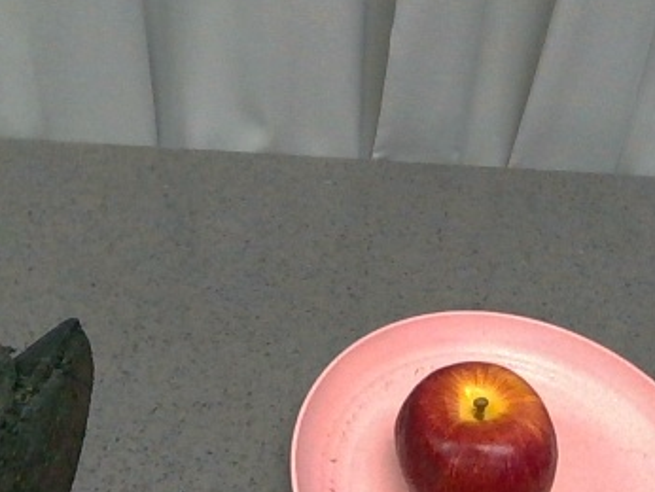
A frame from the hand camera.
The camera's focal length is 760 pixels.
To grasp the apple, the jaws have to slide right.
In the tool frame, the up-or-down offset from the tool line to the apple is 19.7 cm down.
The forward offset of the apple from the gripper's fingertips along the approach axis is 17.0 cm.
